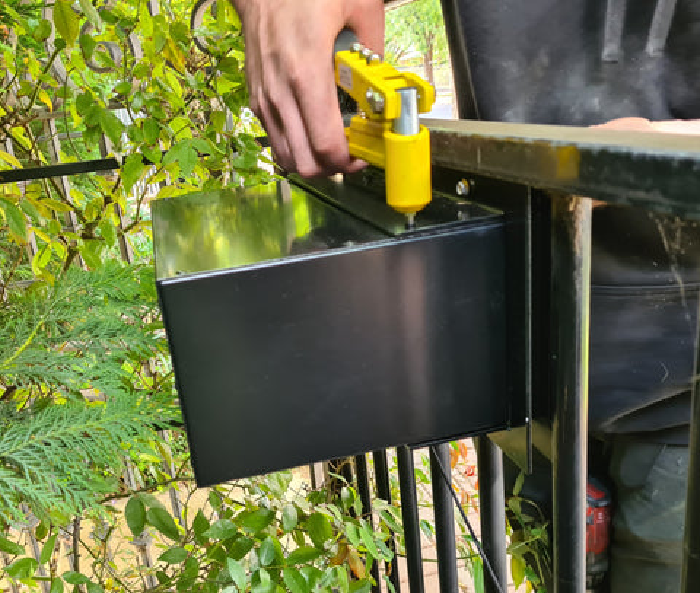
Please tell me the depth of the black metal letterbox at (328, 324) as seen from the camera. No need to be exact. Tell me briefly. Roughly 27 inches from the viewpoint.
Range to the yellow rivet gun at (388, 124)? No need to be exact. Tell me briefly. Roughly 27 inches.
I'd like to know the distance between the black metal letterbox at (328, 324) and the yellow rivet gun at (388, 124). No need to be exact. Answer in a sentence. They're about 6 inches apart.
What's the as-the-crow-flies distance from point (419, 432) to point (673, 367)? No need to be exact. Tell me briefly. About 11 inches.
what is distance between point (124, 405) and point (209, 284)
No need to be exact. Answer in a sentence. That's roughly 11 inches.
